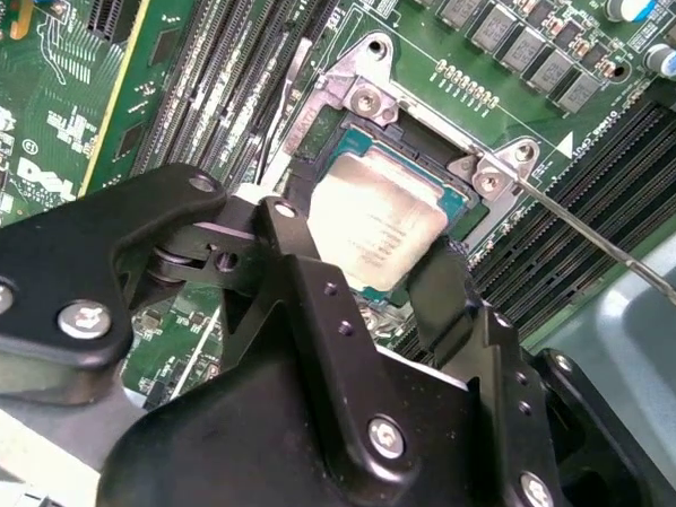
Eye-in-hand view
Prompt: Which one's further back, pixel (225, 173) or pixel (321, 387)? Reply in plain English.
Response: The farther one is pixel (225, 173).

Prompt: is pixel (145, 6) more distant from the lens than pixel (618, 218)
(Y/N)
Response: N

Prompt: How far does pixel (388, 195) lie from the point of view of this shot? Answer in cm. Reply in plain English.
Response: Estimated at 14.2 centimetres.

Prompt: What's the range from the camera to pixel (631, 215)? Answer in cm. Reply in plain English.
Response: The camera is 14.7 centimetres from pixel (631, 215).

Prompt: how far away is pixel (631, 215) from pixel (236, 127)
Answer in cm. Reply in plain English.
Response: Just about 13.1 centimetres.

